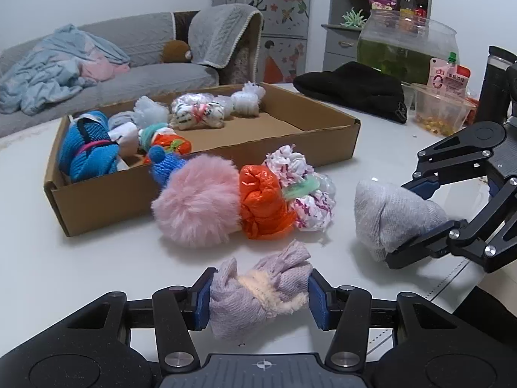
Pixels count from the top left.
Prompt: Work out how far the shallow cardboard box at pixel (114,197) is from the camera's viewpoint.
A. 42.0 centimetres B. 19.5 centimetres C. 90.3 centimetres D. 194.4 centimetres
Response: B. 19.5 centimetres

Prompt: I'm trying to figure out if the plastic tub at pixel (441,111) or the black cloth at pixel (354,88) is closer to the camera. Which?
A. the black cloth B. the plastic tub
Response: B. the plastic tub

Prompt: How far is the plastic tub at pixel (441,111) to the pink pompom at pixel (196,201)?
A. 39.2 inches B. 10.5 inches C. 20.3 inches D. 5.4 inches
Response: C. 20.3 inches

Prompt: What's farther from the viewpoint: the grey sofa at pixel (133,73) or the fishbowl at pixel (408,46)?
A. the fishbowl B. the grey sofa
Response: B. the grey sofa

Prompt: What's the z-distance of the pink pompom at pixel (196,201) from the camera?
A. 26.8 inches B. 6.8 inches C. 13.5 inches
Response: B. 6.8 inches

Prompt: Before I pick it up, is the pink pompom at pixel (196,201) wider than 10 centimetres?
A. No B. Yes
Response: A. No

